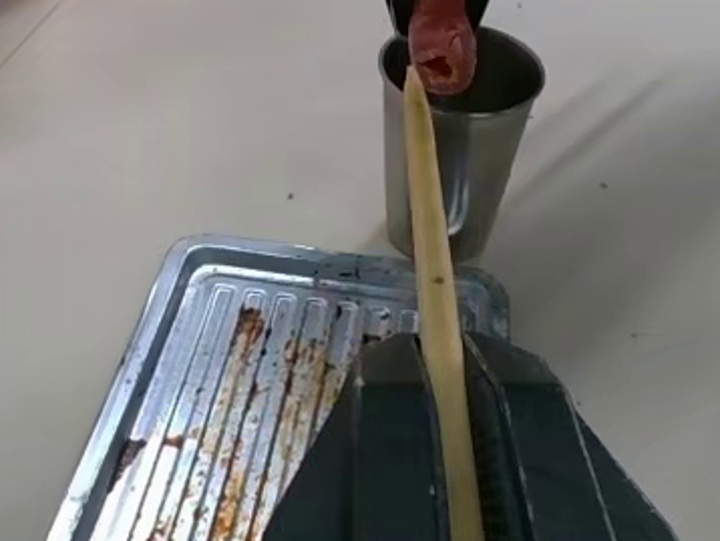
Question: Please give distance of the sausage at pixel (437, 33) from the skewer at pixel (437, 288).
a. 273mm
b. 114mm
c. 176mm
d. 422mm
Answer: b

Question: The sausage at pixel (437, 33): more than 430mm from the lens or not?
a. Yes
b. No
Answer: b

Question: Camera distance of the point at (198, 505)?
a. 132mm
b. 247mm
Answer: b

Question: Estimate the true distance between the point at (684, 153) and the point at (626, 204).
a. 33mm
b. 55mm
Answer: b

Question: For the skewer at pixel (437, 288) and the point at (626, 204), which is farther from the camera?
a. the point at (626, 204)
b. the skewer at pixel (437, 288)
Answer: a

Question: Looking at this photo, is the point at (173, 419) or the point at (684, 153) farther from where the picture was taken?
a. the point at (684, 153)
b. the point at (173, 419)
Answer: a

